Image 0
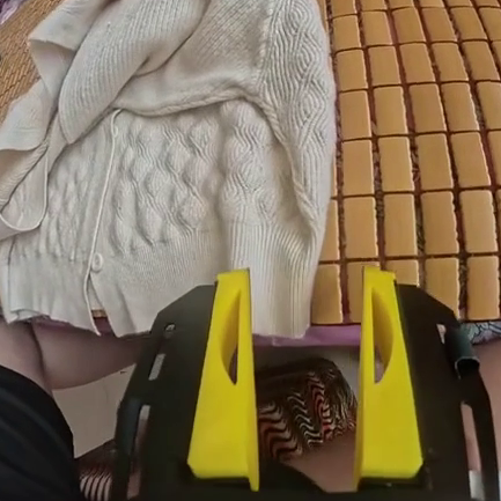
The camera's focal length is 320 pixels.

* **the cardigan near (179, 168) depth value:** 22.3 cm
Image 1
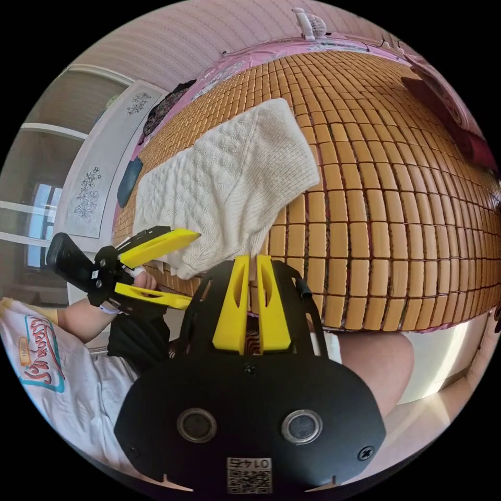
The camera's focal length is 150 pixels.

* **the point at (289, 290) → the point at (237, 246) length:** 10.7 cm
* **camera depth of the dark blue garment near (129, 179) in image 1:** 54.1 cm
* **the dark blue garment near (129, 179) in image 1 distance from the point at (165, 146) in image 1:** 34.8 cm
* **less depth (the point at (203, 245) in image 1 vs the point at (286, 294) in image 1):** the point at (286, 294) in image 1
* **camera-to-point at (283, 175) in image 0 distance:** 18.9 cm
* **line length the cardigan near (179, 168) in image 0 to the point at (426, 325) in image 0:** 19.1 cm
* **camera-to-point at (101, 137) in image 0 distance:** 26.4 cm
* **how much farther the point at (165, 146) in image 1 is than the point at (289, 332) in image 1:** 33.2 cm
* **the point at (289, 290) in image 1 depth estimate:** 8.3 cm
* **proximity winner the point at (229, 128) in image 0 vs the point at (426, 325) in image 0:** the point at (426, 325) in image 0
